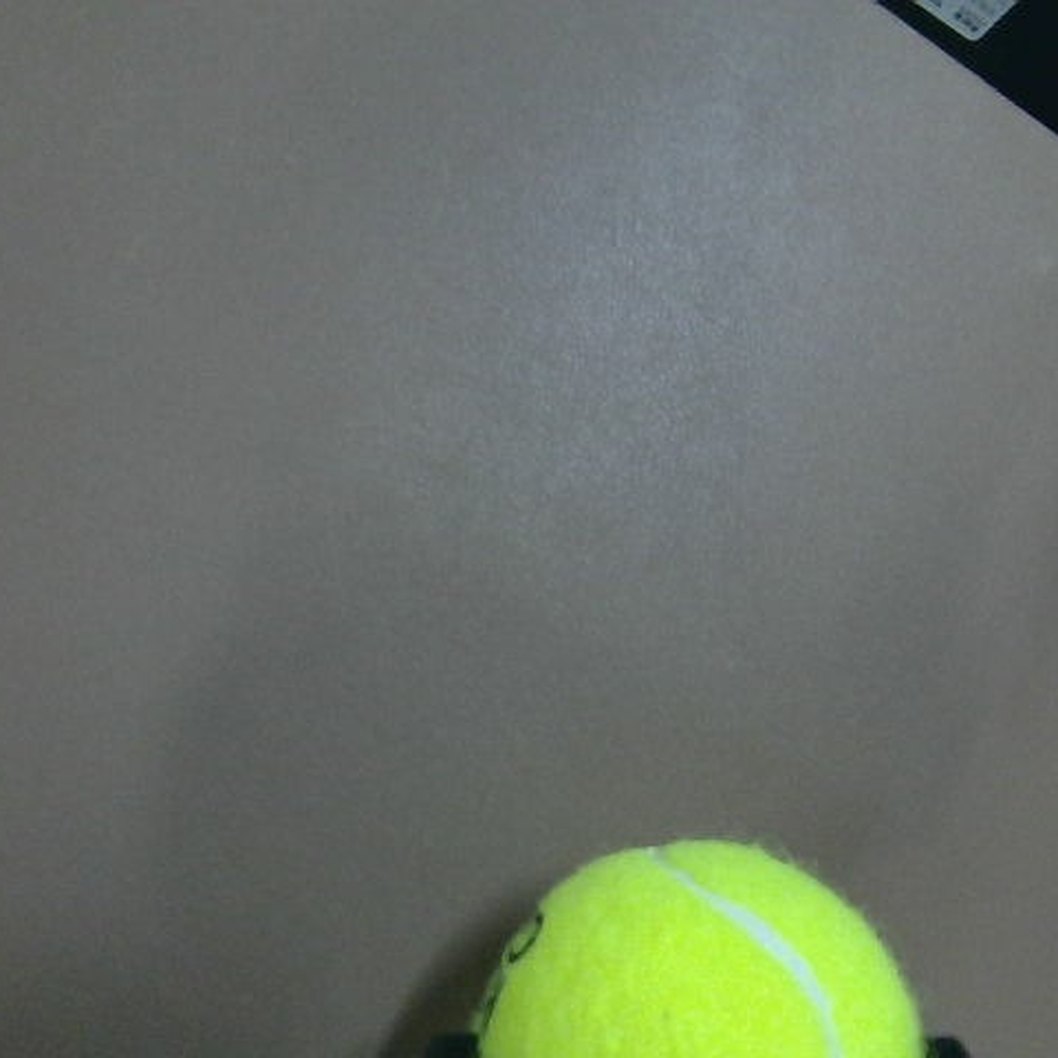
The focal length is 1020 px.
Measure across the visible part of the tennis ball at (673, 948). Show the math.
Physical span ~ 5.8 cm
Endpoints: (505, 948), (884, 948)
Apparent span = 884 - 505 = 379 px
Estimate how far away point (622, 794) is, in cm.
21.5
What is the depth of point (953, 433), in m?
0.251
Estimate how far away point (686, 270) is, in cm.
24.0
